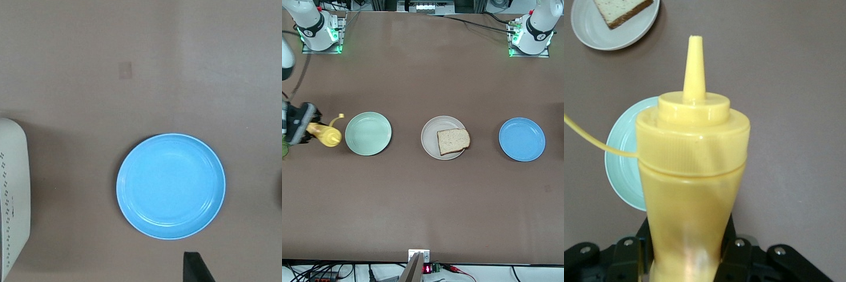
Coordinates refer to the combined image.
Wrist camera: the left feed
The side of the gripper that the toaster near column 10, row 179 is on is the left.
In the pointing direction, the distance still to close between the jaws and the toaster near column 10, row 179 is 11 inches.
